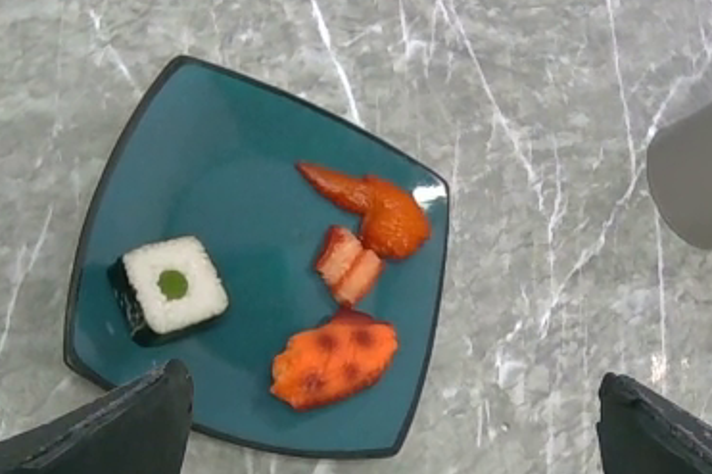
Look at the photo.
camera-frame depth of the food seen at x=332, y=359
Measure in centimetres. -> Looks like 37.4 cm.
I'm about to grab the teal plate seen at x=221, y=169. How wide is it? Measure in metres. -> Close to 0.189 m.
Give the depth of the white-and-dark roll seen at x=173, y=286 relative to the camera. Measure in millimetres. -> It's about 338 mm away.
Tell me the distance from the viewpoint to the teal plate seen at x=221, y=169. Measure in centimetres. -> It's 38.6 cm away.
